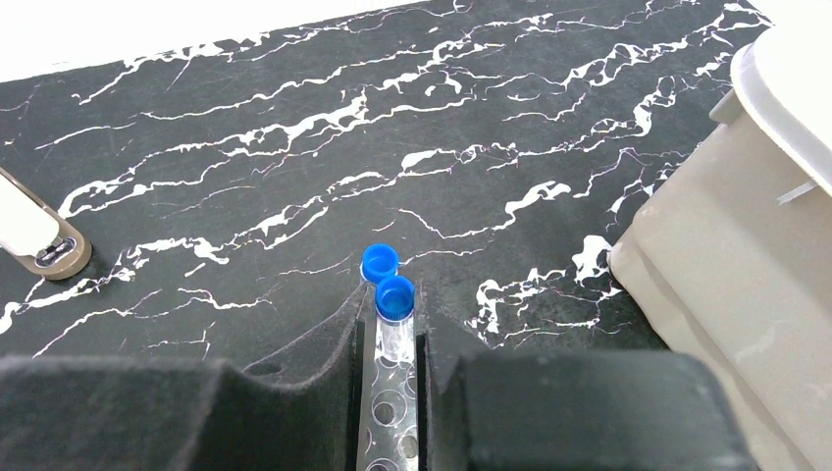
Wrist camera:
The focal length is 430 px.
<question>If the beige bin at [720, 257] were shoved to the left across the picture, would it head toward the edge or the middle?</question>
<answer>The middle</answer>
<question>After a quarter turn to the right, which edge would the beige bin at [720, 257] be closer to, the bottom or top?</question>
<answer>Bottom</answer>
